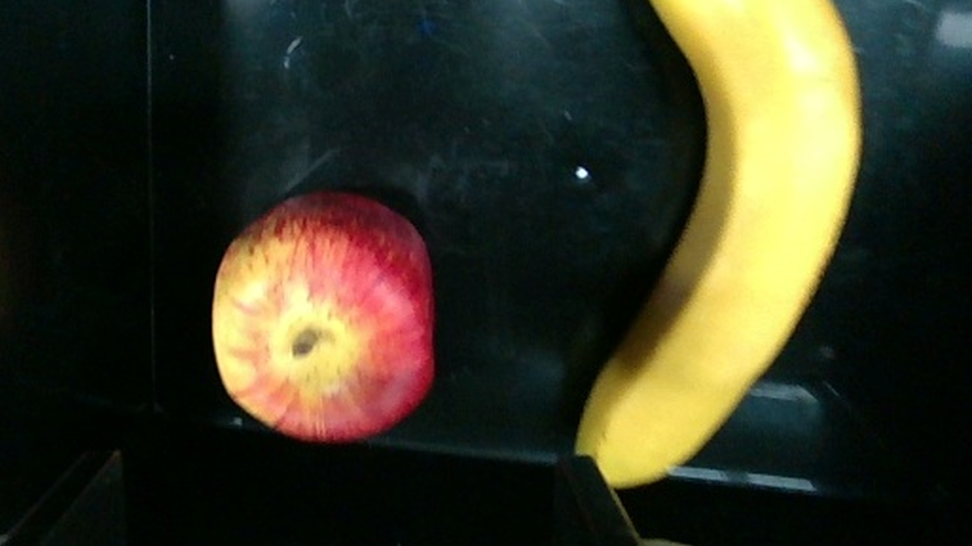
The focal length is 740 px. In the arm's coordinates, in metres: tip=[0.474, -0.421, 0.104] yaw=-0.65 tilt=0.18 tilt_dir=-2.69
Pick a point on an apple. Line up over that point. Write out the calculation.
Apple: at (323, 317)
Where the gripper would land: (359, 404)
Offset right in the picture ≈ -0.009 m
Offset up in the picture ≈ 0.026 m
Picture right, in the arm's axes = (cos(yaw), sin(yaw)) = (cos(-0.65), sin(-0.65)) = (0.796, -0.605)
Picture up, in the arm's axes = (-sin(yaw), cos(yaw)) = (0.605, 0.796)
Move = offset right × picture right + offset up × picture up = -0.009 × (0.796, -0.605) + 0.026 × (0.605, 0.796) = (0.009, 0.026) m
Goal = tip + move = (0.474, -0.421) + (0.009, 0.026) = (0.483, -0.395) m
Distance to move = √(0.009² + 0.026²) = 0.028 m
Lined up already (within 0.02 m)? 0.028 ≥ 0.02, so no
